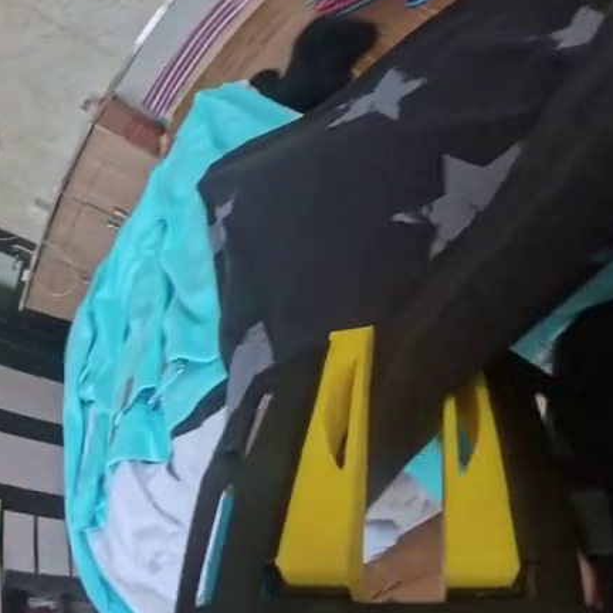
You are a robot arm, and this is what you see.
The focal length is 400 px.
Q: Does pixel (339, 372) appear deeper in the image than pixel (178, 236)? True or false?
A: False
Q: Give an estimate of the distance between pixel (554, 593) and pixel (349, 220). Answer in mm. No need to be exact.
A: Roughly 219 millimetres
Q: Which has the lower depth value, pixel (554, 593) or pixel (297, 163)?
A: Pixel (554, 593)
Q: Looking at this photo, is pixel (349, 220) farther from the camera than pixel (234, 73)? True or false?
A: False
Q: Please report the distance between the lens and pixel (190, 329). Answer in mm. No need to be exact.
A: Roughly 320 millimetres
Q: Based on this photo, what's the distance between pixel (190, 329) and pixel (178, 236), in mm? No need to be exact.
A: Roughly 167 millimetres
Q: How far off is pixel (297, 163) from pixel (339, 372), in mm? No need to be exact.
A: Roughly 238 millimetres
